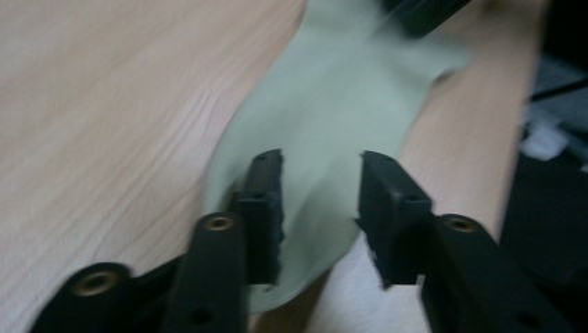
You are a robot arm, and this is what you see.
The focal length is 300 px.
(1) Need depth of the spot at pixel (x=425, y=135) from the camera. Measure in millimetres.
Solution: I'd say 152 millimetres.
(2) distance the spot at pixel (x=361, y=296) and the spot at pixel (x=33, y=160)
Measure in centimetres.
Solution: I get 13 centimetres.
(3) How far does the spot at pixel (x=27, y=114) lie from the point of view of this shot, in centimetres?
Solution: It's about 12 centimetres away.
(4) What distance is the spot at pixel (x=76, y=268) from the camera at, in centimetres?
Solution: 10 centimetres.
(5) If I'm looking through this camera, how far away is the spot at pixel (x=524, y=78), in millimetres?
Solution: Around 186 millimetres.
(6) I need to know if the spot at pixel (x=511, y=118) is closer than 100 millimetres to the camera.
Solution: no
